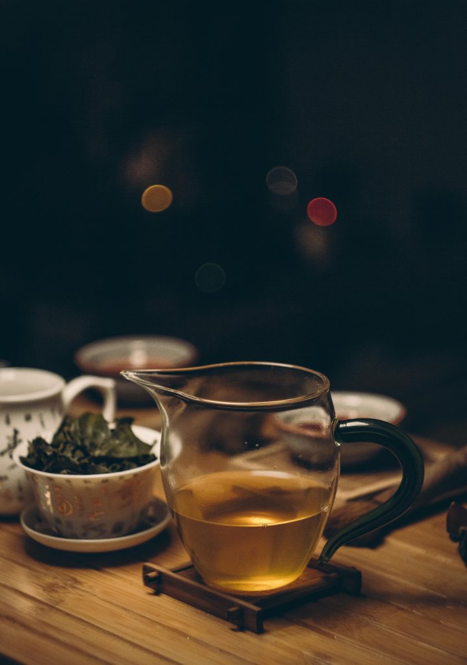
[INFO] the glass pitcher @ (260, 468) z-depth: 553 millimetres
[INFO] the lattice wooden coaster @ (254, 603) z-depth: 537 millimetres
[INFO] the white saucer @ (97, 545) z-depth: 592 millimetres
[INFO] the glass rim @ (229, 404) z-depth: 532 millimetres
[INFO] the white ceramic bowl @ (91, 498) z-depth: 590 millimetres
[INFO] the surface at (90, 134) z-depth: 1023 millimetres
